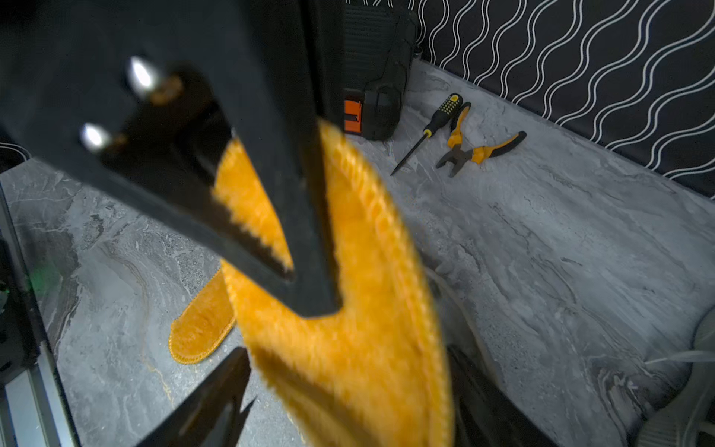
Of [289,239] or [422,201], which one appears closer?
[289,239]

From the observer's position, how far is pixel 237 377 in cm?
8.5

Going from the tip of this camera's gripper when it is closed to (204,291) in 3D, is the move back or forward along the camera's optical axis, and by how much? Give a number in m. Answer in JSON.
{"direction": "forward", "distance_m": 0.204}

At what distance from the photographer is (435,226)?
0.339m

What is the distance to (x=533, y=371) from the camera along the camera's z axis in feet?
0.838

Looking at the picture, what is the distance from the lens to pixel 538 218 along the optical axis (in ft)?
1.121

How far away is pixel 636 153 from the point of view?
395 mm

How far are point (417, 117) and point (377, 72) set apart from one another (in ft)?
0.366

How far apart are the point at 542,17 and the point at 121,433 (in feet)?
2.406

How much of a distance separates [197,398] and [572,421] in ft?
1.085

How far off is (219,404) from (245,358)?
1.9 cm

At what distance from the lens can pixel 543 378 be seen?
25.2 centimetres

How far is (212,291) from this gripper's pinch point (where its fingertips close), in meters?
0.259

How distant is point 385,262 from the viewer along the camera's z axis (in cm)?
6.6

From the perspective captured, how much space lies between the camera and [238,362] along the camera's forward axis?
86mm

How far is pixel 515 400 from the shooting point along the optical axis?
9.60 inches

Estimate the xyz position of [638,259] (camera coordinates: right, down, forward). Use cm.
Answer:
(36.4, 4.8, 31.1)

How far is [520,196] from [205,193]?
1.344 ft

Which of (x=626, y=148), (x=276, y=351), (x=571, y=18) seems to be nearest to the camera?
(x=276, y=351)

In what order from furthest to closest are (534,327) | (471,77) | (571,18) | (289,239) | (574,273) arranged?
(471,77)
(571,18)
(574,273)
(534,327)
(289,239)

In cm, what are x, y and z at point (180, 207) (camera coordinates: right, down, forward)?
(-4.5, -0.3, 6.8)

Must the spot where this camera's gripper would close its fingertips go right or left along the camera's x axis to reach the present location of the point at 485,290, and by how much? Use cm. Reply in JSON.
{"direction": "right", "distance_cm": 16.5}

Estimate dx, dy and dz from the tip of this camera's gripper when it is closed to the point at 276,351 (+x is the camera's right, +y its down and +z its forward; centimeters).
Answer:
(-2.8, -0.3, 0.2)

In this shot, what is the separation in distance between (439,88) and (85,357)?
2.099 ft

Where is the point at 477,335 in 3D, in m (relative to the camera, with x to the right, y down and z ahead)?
(0.143, 0.119, 0.271)

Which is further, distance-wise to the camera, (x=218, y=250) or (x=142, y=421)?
(x=142, y=421)

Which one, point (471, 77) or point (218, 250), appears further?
point (471, 77)
